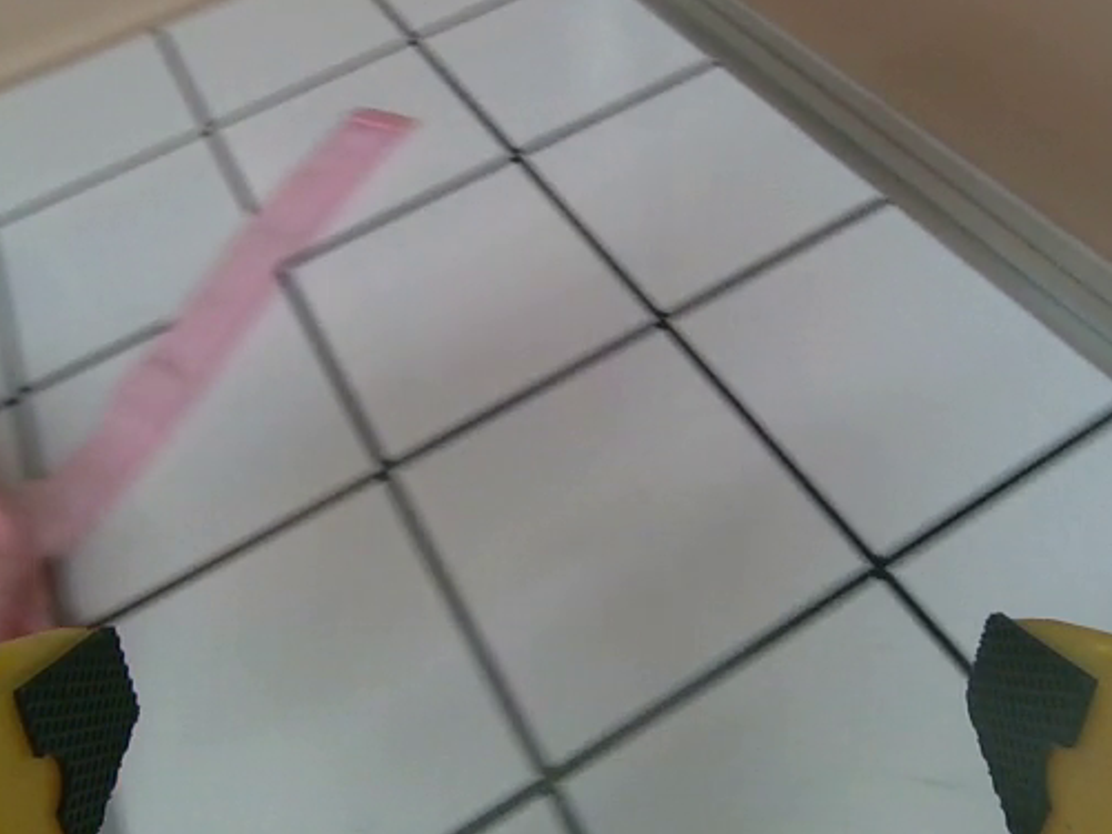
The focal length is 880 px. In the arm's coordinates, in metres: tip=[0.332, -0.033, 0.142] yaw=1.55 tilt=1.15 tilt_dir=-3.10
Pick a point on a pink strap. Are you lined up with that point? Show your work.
Pink strap: at (172, 375)
Going straight down, the gripper lands: below the picture
Gap right in the picture ~ -0.143 m
Gap up in the picture ~ 0.151 m
Picture right, in the arm's axes = (cos(yaw), sin(yaw)) = (cos(1.55), sin(1.55)) = (0.021, 1.000)
Picture up, in the arm's axes = (-sin(yaw), cos(yaw)) = (-1.000, 0.021)
Move = gap right * picture right + gap up * picture up = -0.143 * (0.021, 1.000) + 0.151 * (-1.000, 0.021) = (-0.154, -0.140) m
Target = tip + move = (0.332, -0.033) + (-0.154, -0.140) = (0.178, -0.173) m
Length of the move = sqrt((-0.154)**2 + (-0.140)**2) = 0.208 m
Lined up (within 0.02 m)? 0.208 >= 0.02, so no
